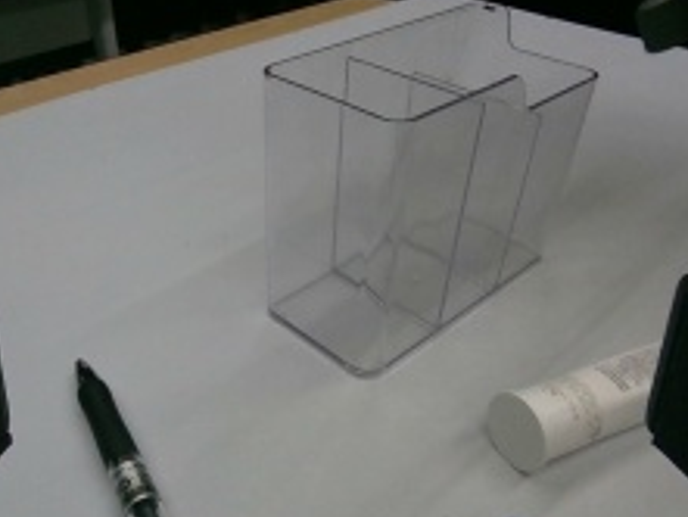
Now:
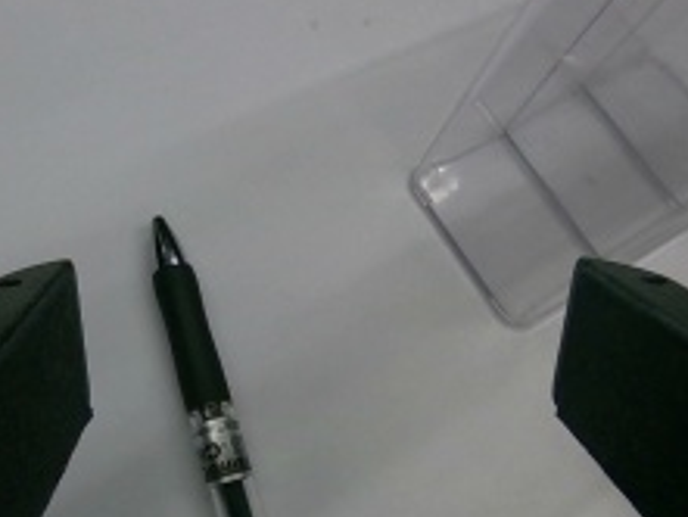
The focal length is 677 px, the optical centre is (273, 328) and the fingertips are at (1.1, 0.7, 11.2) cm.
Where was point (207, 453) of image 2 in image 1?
[121, 488]
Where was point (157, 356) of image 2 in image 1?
[84, 446]
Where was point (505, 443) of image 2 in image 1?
[378, 452]
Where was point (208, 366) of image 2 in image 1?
[119, 433]
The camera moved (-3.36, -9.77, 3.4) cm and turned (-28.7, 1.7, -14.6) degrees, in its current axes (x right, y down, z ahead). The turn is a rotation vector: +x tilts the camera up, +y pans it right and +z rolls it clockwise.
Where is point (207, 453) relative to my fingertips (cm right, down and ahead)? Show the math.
Same point in image 1: (121, 488)
Lens distortion: small
Without the rotation = (121, 488) rotated by (28.7, -1.7, 14.6) degrees = (104, 96)
Parallax in y = 96 − 453 = -357 px
Pixels from centre = 96 − 328 = -232 px
Depth = (focal length × move down − pixels from centre × move ahead) / parallax = (677 × (-9.77) − (-232) × 3.4) / (-357) = (-6614.29 − (-788.8)) / (-357) = -5825.49 / (-357) = 16.3 cm
Right of the camera = (x − centre x) × depth / focal length = (207 − 273) × 16.3 / 677 = -1.6 cm
Down from the camera = (y − centre y) × depth / focal length = (453 − 328) × 16.3 / 677 = 3.0 cm
Offset = (right, down, depth) − fingertips = (-1.6, 3.0, 16.3) − (1.1, 0.7, 11.2) = (-2.7, 2.3, 5.1) cm
Would the fingertips close on that exact spot? no
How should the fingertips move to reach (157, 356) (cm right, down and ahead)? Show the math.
Same point in image 1: (84, 446)
Lens distortion: small
Without the rotation = (84, 446) rotated by (28.7, -1.7, 14.6) degrees = (70, 41)
Parallax in y = 41 − 356 = -315 px
Pixels from centre = 41 − 328 = -287 px
Depth = (focal length × move down − pixels from centre × move ahead) / parallax = (677 × (-9.77) − (-287) × 3.4) / (-315) = (-6614.29 − (-975.8)) / (-315) = -5638.49 / (-315) = 17.9 cm
Right of the camera = (x − centre x) × depth / focal length = (157 − 273) × 17.9 / 677 = -3.1 cm
Down from the camera = (y − centre y) × depth / focal length = (356 − 328) × 17.9 / 677 = 0.7 cm
Offset = (right, down, depth) − fingertips = (-3.1, 0.7, 17.9) − (1.1, 0.7, 11.2) = (-4.2, 0.0, 6.7) cm
Would the fingertips close on that exact spot? no
